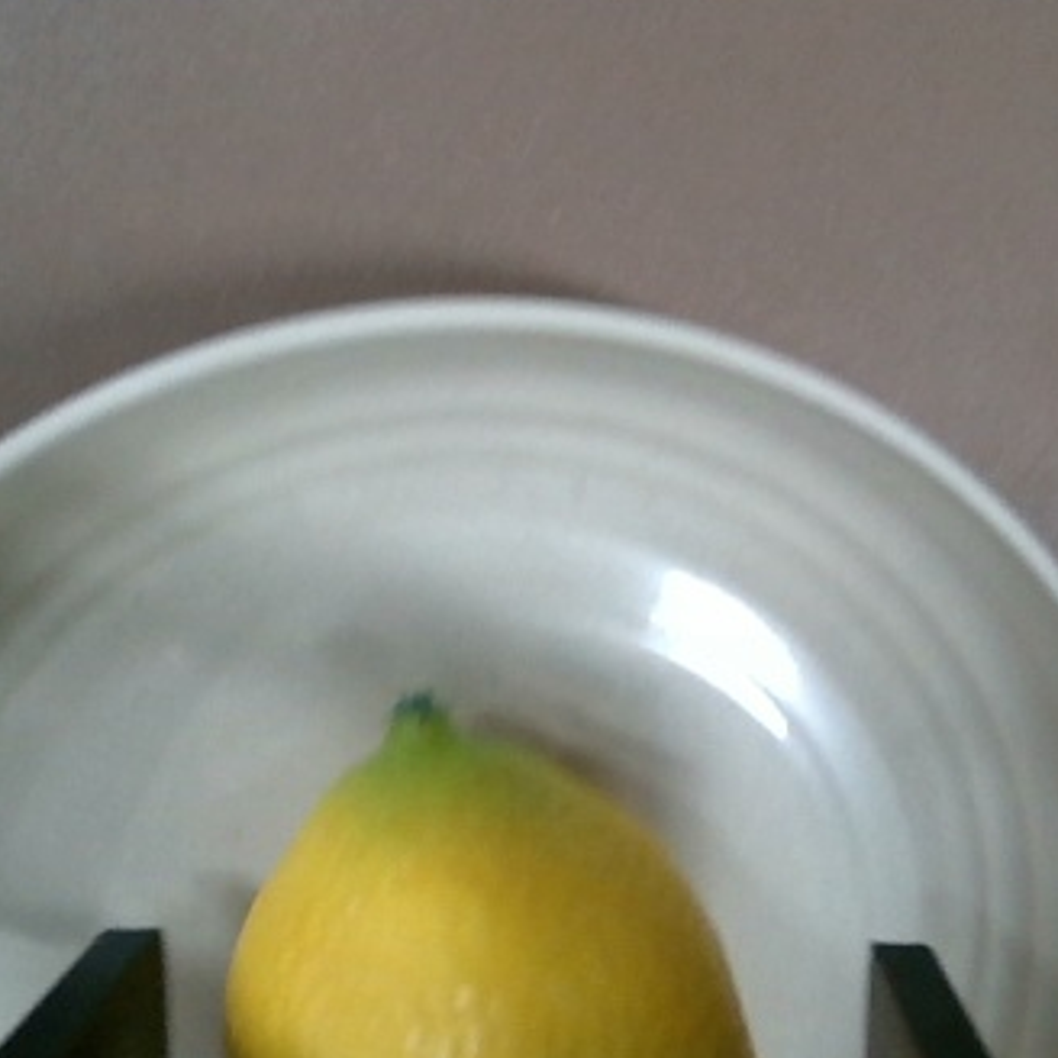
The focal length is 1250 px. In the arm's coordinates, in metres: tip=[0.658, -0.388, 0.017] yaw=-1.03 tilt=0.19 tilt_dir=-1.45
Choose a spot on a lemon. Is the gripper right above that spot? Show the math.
Lemon: pixel (501, 1033)
Going straight down, the gripper lands at: (518, 1005)
Offset right in the picture ≈ -0.006 m
Offset up in the picture ≈ 0.021 m, ignoring height (the point only appears below the landing spot because of the viewpoint)
Picture right, in the arm's axes = (cos(yaw), sin(yaw)) = (cos(-1.03), sin(-1.03)) = (0.515, -0.857)
Picture up, in the arm's axes = (-sin(yaw), cos(yaw)) = (0.857, 0.515)
Move = offset right × picture right + offset up × picture up = -0.006 × (0.515, -0.857) + 0.021 × (0.857, 0.515) = (0.015, 0.016) m
Goal = tip + move = (0.658, -0.388) + (0.015, 0.016) = (0.673, -0.372) m
Distance to move = √(0.015² + 0.016²) = 0.022 m
Lined up (within 0.02 m)? 0.022 ≥ 0.02, so no
